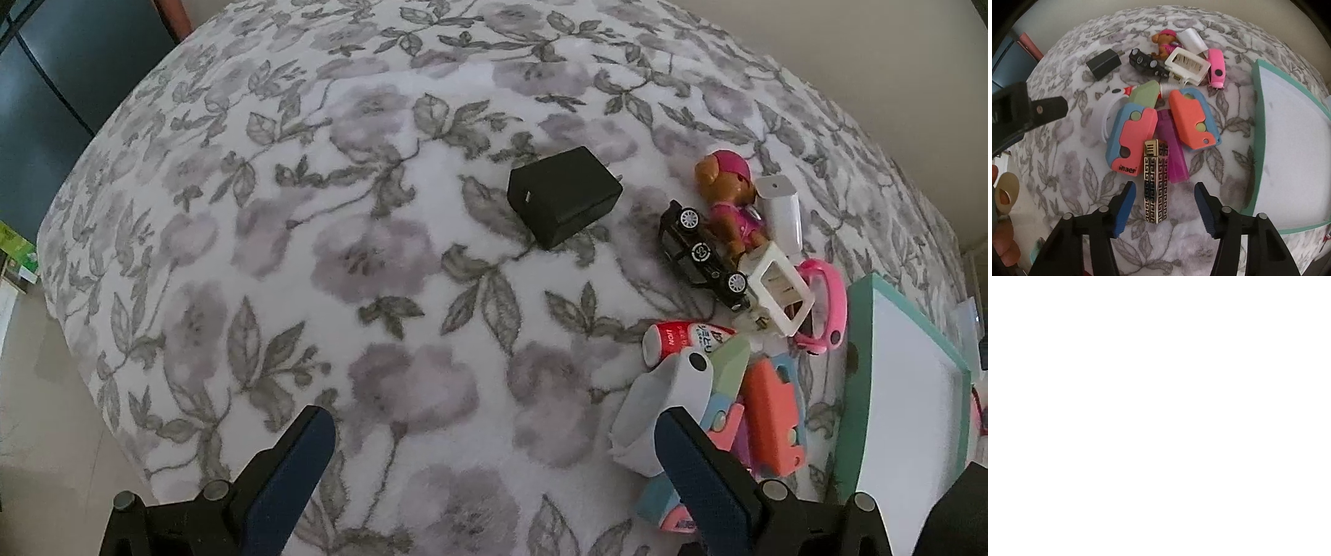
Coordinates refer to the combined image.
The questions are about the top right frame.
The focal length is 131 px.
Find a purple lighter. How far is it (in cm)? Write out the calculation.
Position in the image: (1172, 149)
Opposite edges: (1158, 111), (1181, 181)
Span in pixels = sqrt((1181 - 1158)**2 + (181 - 111)**2) = 74 px
Real span ~ 8.0 cm
Distance from the camera = focal length * real span / span in pixels = 131 * 8.0 / 74 = 14.2 cm
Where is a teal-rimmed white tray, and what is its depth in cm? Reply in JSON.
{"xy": [1257, 110], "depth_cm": 12.6}
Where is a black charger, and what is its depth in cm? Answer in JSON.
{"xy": [1103, 62], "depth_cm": 15.4}
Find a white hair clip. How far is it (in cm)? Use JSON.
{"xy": [1187, 64], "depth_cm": 14.2}
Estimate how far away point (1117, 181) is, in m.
0.140
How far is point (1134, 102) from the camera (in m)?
0.124
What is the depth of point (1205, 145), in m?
0.117
